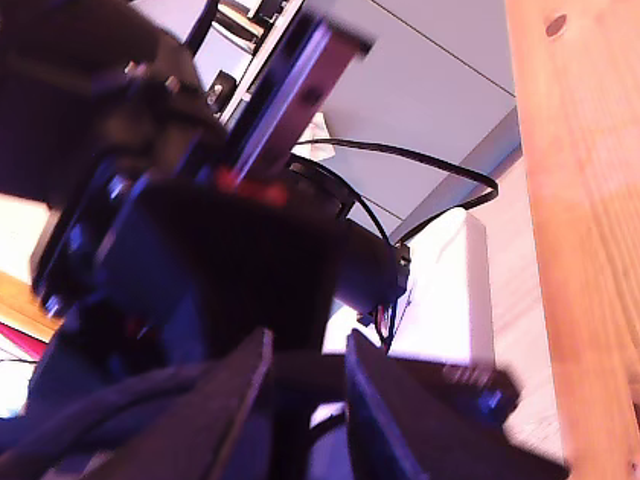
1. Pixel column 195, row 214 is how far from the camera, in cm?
Depth: 16.1cm.
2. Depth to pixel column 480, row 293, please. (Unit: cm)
Estimated at 46.7cm.
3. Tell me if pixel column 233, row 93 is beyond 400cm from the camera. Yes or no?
No.
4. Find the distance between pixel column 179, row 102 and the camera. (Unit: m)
I'd say 0.215m.
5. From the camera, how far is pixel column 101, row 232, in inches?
Maybe 7.1in.
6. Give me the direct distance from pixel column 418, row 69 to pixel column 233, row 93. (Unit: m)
The distance is about 0.613m.
